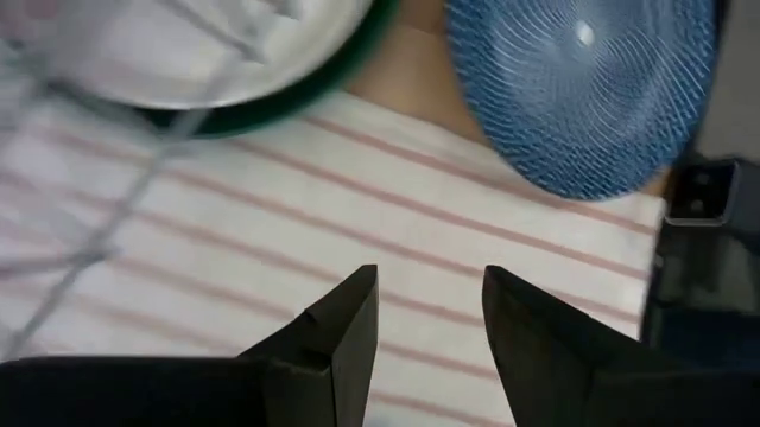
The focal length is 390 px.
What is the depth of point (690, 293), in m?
0.256
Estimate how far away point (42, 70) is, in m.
0.234
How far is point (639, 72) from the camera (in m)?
0.262
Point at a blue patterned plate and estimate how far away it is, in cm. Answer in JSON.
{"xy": [584, 70], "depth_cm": 26.1}
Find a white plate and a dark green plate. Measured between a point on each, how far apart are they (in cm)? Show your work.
White plate: pixel (149, 63), depth ≈ 24.1 cm
Dark green plate: pixel (235, 119), depth ≈ 22.9 cm
Gap across the image ≈ 7.2 cm
Depth gap = 24.1 - 22.9 = 1.2 cm
Total distance = √(gap across the image² + depth gap²) = √(7.2² + 1.2²) = 7.3 cm
